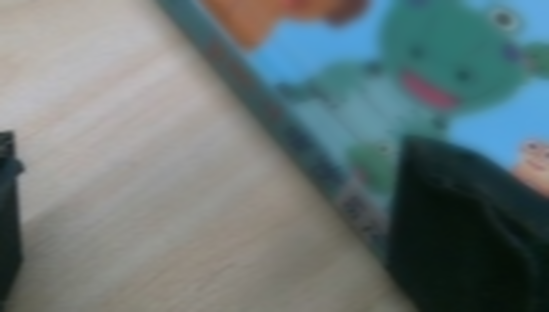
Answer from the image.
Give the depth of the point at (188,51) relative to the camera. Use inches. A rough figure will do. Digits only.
5
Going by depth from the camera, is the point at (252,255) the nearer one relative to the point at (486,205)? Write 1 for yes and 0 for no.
0
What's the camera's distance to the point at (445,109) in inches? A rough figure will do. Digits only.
5
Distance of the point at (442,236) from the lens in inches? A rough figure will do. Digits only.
3
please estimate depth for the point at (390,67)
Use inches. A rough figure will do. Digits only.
5
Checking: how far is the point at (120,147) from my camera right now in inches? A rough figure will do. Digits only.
4
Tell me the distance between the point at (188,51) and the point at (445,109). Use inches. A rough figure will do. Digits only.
2
